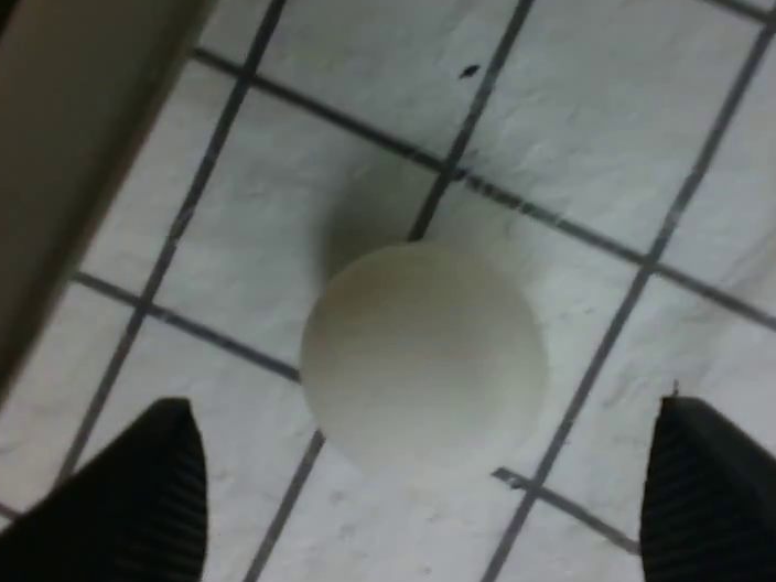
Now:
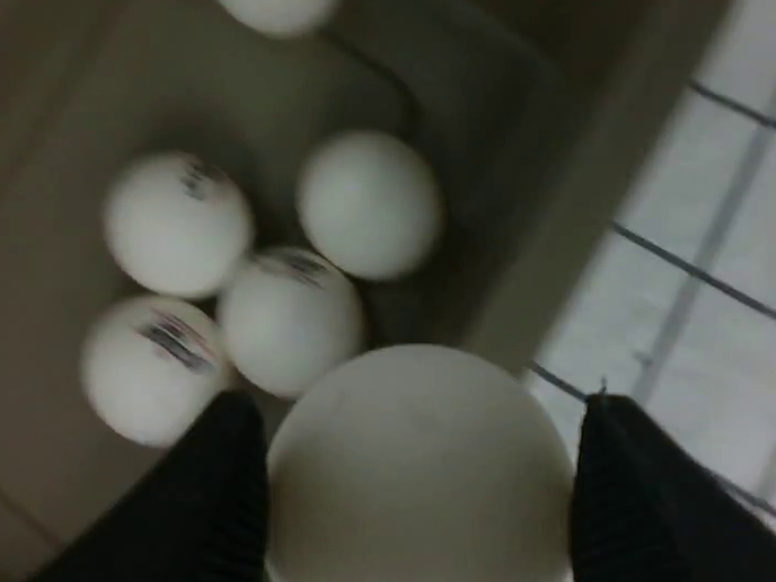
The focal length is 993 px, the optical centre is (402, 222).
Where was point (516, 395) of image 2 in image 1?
moved
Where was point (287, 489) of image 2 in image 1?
on the gripper
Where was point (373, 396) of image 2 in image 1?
moved
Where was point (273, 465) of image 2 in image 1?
on the gripper
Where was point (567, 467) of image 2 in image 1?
on the gripper
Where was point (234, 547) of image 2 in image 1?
on the gripper
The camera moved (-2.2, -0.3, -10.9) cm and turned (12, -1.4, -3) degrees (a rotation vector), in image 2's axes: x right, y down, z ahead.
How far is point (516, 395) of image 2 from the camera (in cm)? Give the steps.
In image 1: it moved, so can't triangulate
Depth by eye: about 12.2 cm
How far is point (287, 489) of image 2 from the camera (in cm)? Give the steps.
In image 1: it moves with the camera, so can't triangulate
Depth by eye: about 11.2 cm
